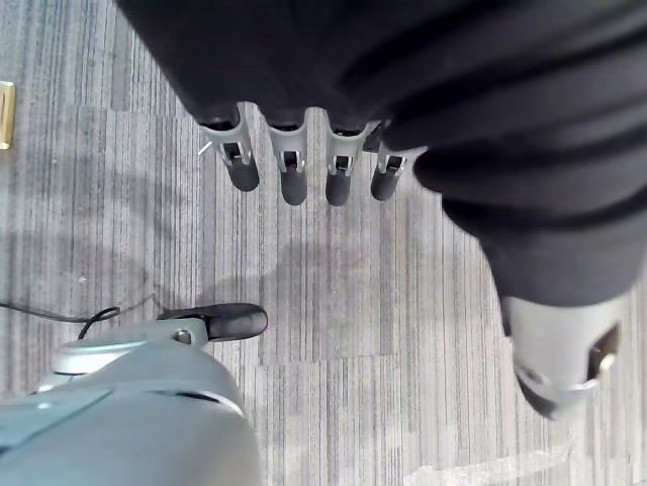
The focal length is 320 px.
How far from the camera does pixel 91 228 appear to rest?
55.5cm

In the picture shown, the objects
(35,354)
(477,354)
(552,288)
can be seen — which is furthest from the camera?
(477,354)

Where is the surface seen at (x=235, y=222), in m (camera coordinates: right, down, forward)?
(-0.182, -0.074, 0.599)

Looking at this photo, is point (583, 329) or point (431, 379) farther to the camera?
point (431, 379)

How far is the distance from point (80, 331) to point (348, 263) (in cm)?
49.9

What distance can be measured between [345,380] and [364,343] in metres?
0.083

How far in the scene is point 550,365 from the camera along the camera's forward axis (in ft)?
0.260

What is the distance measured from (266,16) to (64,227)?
66.2 cm

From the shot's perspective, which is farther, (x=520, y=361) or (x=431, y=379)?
(x=431, y=379)

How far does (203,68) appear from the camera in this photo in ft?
0.250

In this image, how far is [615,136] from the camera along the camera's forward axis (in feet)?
0.170

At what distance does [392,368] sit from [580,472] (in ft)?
2.024

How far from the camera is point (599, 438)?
2.705ft

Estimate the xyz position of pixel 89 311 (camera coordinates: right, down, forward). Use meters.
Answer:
(-0.424, 0.088, 0.554)

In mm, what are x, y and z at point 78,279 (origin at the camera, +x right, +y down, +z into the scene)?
(-440, 32, 550)

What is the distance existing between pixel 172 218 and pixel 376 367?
0.498 m

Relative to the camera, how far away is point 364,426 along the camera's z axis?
2.151 ft

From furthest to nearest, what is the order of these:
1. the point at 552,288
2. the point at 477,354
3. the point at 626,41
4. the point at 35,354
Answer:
the point at 477,354 → the point at 35,354 → the point at 552,288 → the point at 626,41

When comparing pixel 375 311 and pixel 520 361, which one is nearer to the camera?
pixel 520 361

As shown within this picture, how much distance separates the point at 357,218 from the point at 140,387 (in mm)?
557

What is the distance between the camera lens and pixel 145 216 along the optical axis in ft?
1.874

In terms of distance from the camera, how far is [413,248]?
0.688 meters

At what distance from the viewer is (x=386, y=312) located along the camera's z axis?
67.0 cm
